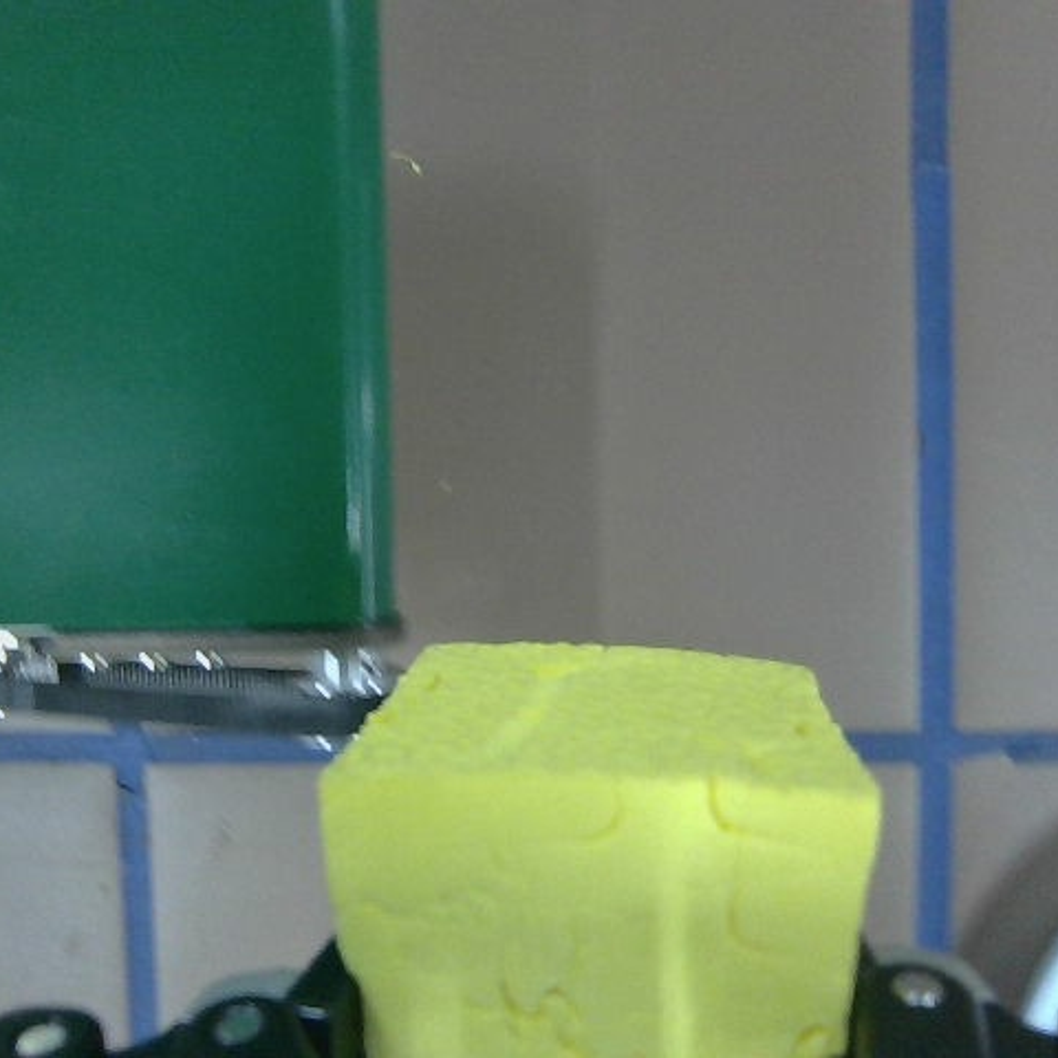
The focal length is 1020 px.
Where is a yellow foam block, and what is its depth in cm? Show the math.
Location: (605, 847)
Edges: (325, 850), (876, 850)
Apparent size = 876 − 325 = 551 px
True size ≈ 6.0 cm
Depth = focal length × true size ÷ apparent size = 1020 × 6.0 ÷ 551 = 11.1 cm
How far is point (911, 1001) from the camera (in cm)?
11.1
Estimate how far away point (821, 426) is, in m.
0.290
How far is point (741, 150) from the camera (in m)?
0.287
